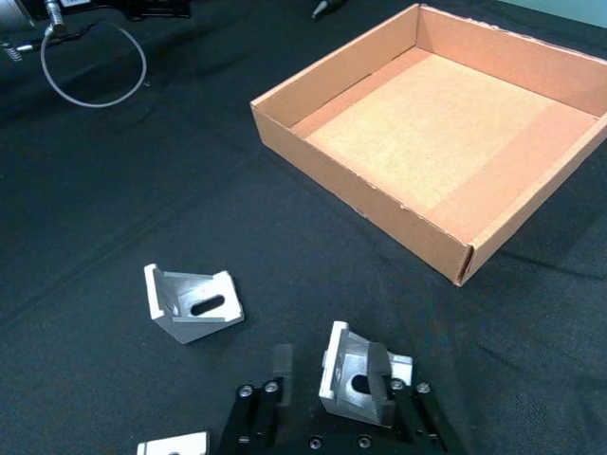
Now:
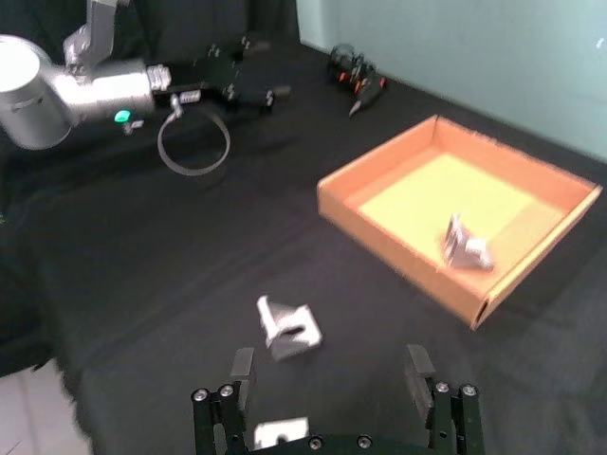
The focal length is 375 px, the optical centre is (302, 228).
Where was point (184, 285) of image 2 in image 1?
[83, 252]
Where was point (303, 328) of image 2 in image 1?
[220, 299]
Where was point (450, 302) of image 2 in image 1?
[425, 253]
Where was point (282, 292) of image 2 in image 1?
[200, 254]
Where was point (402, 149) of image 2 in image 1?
[372, 50]
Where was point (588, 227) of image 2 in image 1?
out of view
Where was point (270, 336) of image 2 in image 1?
[156, 318]
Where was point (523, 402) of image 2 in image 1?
[523, 394]
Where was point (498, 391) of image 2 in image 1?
[487, 380]
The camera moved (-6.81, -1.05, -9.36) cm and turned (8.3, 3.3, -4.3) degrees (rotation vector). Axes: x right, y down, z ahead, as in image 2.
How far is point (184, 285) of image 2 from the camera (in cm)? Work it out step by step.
Match in image 1: (83, 252)
Lens distortion: small
Corrected for the turn = (83, 252) rotated by (-8.3, -3.3, 4.3) degrees = (45, 291)
Parallax in x = 45 - 184 = -139 px
Pixels from centre = 45 - 302 = -257 px
Depth = (focal length * move right - pixels from centre * move ahead) / parallax = (375 * (-6.81) - (-257) * (-9.36)) / (-139) = (-2553.75 - 2405.52) / (-139) = -4959.27 / (-139) = 35.7 cm
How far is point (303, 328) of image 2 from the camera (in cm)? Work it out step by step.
Match in image 1: (220, 299)
Lens distortion: small
Corrected for the turn = (220, 299) rotated by (-8.3, -3.3, 4.3) degrees = (186, 351)
Parallax in x = 186 - 303 = -117 px
Pixels from centre = 186 - 302 = -116 px
Depth = (focal length * move right - pixels from centre * move ahead) / parallax = (375 * (-6.81) - (-116) * (-9.36)) / (-117) = (-2553.75 - 1085.76) / (-117) = -3639.51 / (-117) = 31.1 cm
